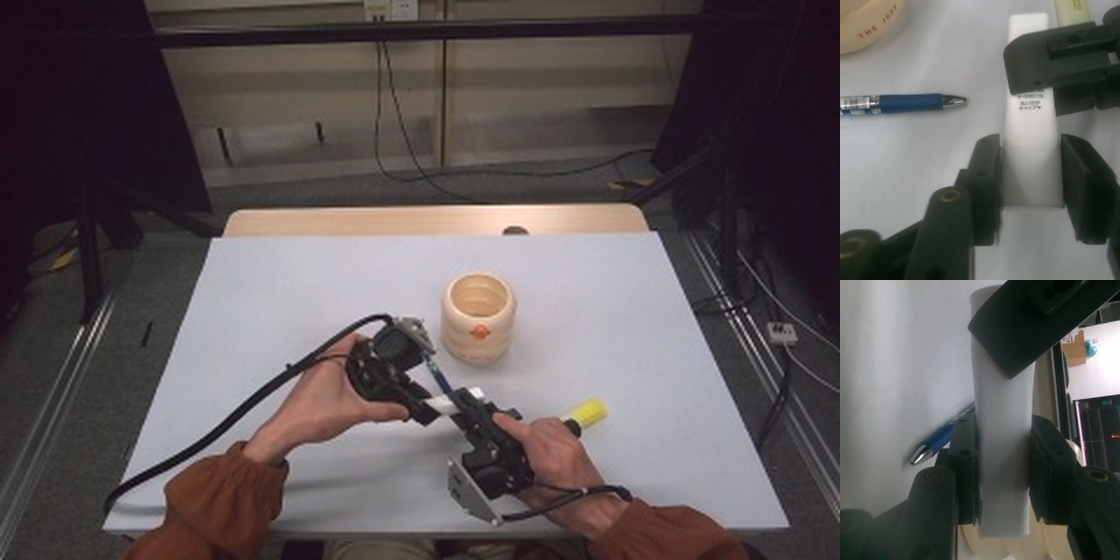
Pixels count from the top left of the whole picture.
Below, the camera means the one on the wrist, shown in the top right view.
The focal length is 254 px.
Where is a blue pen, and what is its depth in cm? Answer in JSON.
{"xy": [876, 104], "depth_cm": 15.7}
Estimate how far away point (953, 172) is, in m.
0.168
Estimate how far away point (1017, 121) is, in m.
0.093
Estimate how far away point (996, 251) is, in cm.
16.3
